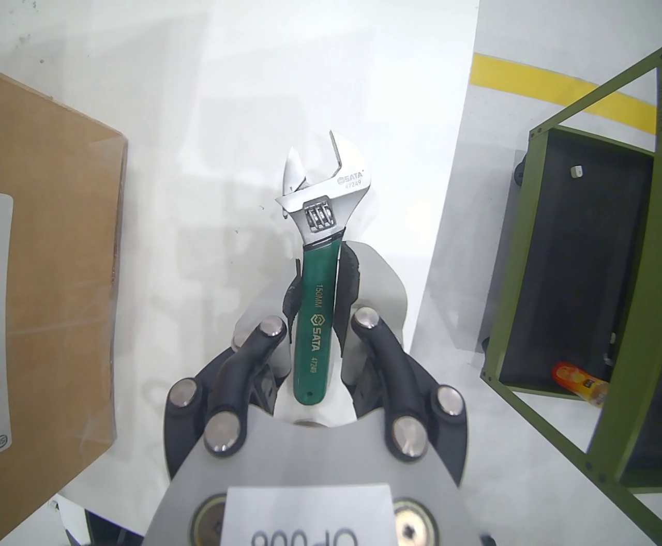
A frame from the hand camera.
estimated depth of the green-framed cart at pixel (570, 247) (inches): 24
farther from viewpoint the adjustable wrench at pixel (324, 208) vs the point at (590, 256): point at (590, 256)
the point at (377, 90) range from camera (inches): 6
the point at (253, 252) vs the point at (562, 297) farther: point at (562, 297)
nearer the camera, the point at (438, 205) or the point at (529, 355): point at (438, 205)
Distance (the point at (562, 297), the green-framed cart at pixel (570, 247)) (inches): 5
